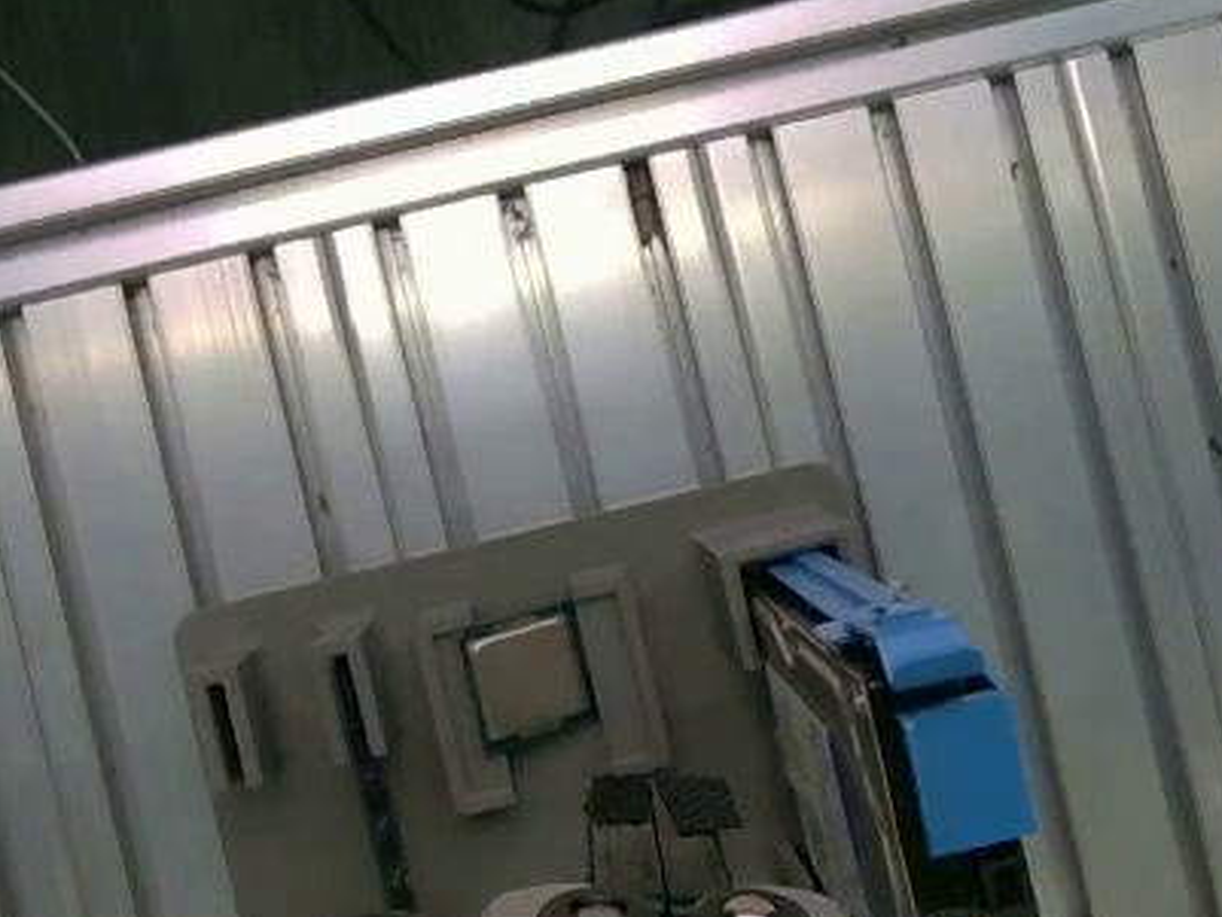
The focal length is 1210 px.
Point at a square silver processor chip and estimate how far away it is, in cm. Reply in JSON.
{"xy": [528, 671], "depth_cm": 35.5}
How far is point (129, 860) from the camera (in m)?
0.369
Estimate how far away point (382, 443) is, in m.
0.374
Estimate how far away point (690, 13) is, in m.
1.207
